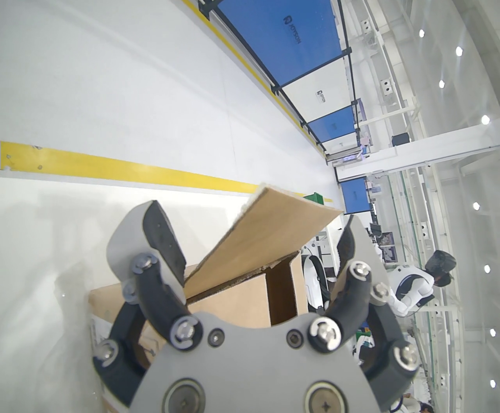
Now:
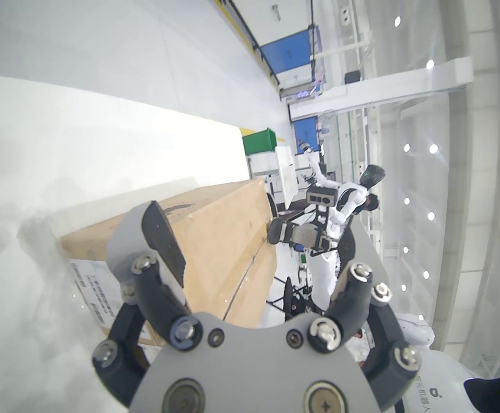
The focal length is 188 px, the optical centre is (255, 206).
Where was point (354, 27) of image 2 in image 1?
[396, 95]
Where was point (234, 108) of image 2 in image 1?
[284, 175]
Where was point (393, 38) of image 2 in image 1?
[440, 100]
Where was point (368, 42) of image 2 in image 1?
[414, 107]
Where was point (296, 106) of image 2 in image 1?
[343, 169]
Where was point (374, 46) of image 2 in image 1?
[420, 109]
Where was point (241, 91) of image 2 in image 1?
[290, 160]
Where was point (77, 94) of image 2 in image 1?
[175, 194]
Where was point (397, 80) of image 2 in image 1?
[450, 138]
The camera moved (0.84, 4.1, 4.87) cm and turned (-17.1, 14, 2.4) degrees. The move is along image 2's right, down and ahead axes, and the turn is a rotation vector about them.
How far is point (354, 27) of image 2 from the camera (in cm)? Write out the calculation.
In image 1: (396, 95)
Lens distortion: too large to triangulate
Depth ~ 450.5 cm
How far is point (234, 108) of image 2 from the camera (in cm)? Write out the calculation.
In image 1: (284, 175)
Lens distortion: small
Without the rotation = (284, 175) rotated by (17.1, -14, -2.4) degrees = (235, 112)
Disparity in y = 112 - 108 = 4 px, too small to triangulate
Depth ~ 234.8 cm
